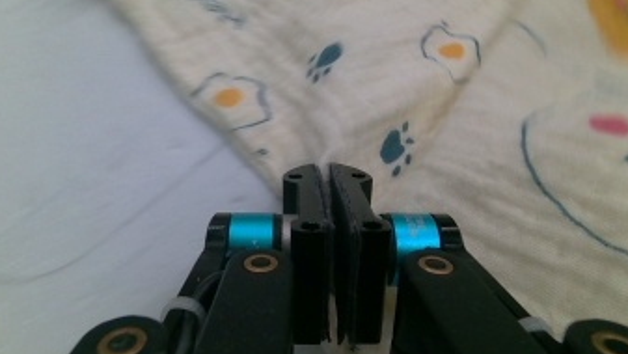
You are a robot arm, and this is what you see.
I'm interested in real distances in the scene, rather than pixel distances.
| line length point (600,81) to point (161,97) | 6.2 inches. |
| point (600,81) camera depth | 6.0 inches. |
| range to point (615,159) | 4.8 inches. |
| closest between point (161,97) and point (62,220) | Point (62,220). |
